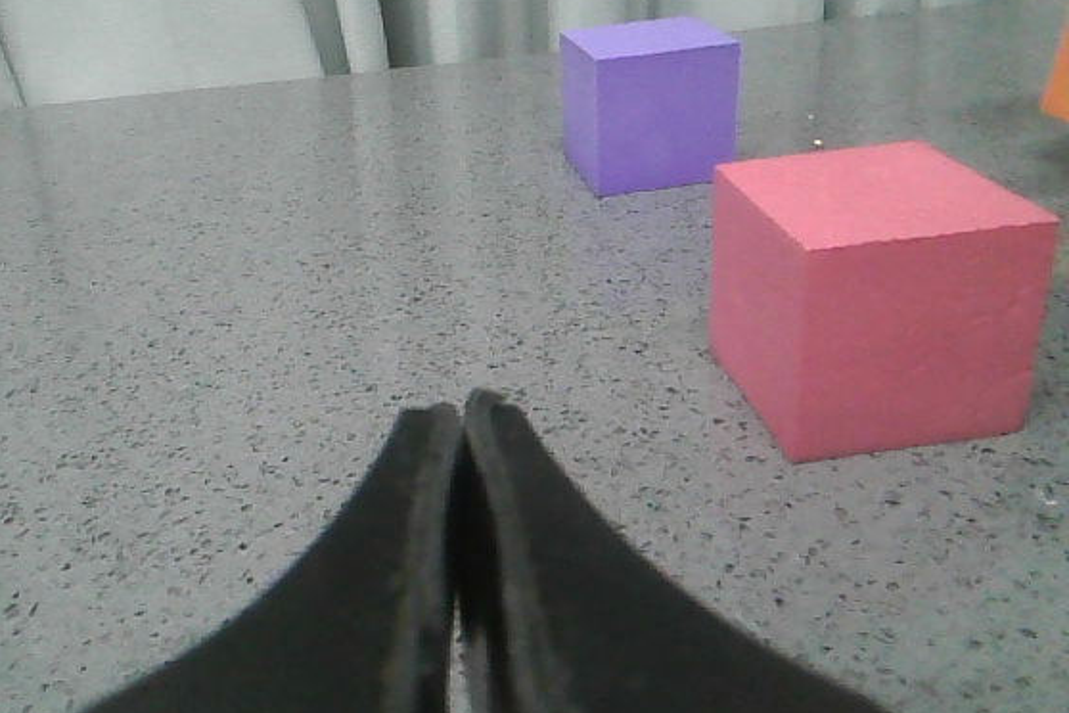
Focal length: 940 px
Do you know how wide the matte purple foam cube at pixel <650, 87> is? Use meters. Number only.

0.078

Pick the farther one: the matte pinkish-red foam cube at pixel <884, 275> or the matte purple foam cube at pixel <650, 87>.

matte purple foam cube

